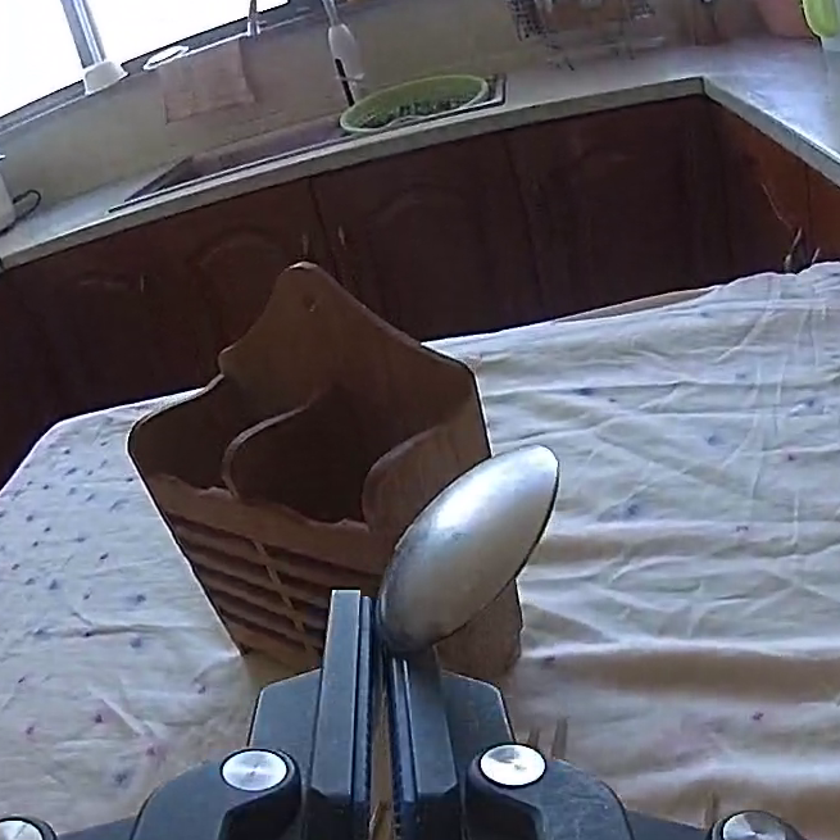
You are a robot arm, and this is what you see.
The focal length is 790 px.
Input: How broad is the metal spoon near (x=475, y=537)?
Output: 1.7cm.
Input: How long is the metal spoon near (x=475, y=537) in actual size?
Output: 3.8cm.
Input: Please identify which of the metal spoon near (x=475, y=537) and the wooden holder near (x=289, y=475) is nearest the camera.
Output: The metal spoon.
